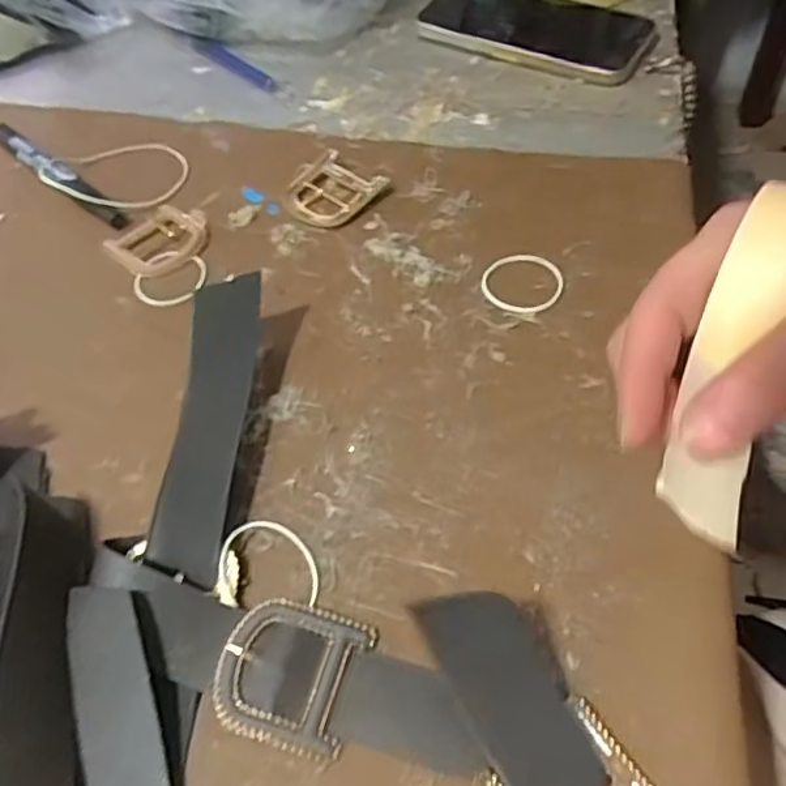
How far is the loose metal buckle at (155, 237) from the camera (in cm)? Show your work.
Endpoints: (120, 265), (204, 214)
Real size ≈ 5.5 cm
Size in the image = √((204 − 120)² + (265 − 214)²) = 98 px
Focal length ≈ 740 px
Depth = focal length × real size ÷ size in the image = 740 × 5.5 ÷ 98 = 41.5 cm
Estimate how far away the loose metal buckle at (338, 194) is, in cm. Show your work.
Endpoints: (288, 207), (389, 179)
Real size ≈ 6.0 cm
Size in the image = √((389 − 288)² + (207 − 179)²) = 105 px
Depth = focal length × real size ÷ size in the image = 740 × 6.0 ÷ 105 = 42.3 cm
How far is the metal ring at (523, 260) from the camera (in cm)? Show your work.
Endpoints: (479, 285), (564, 285)
Real size ≈ 4.3 cm
Size in the image = 564 − 479 = 85 px
Depth = focal length × real size ÷ size in the image = 740 × 4.3 ÷ 85 = 37.4 cm
